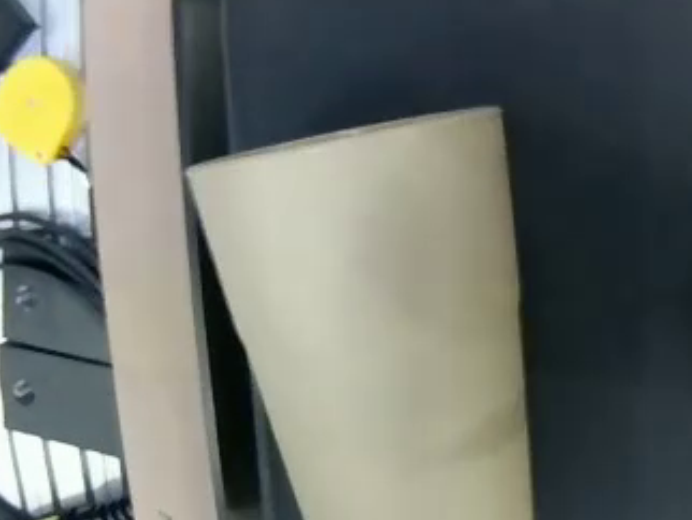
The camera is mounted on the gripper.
In camera coordinates, the tan cup at (387, 405) has a depth of 19cm.
The depth of the surface at (579, 153) is 24cm.
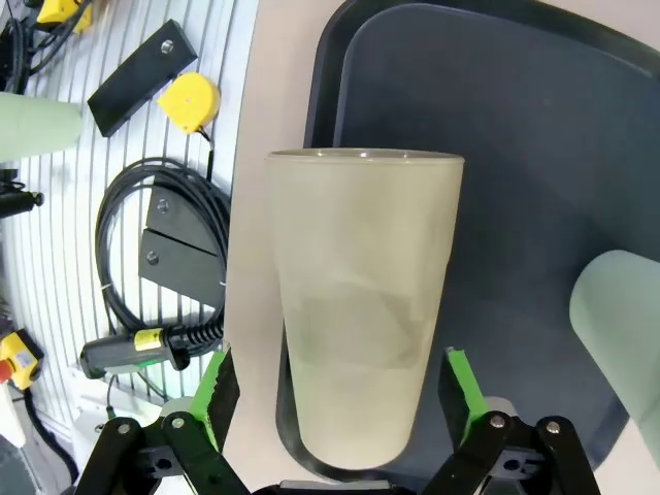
In camera coordinates, the mint green cup at (620, 309) has a depth of 14cm.
The depth of the surface at (424, 58) is 18cm.
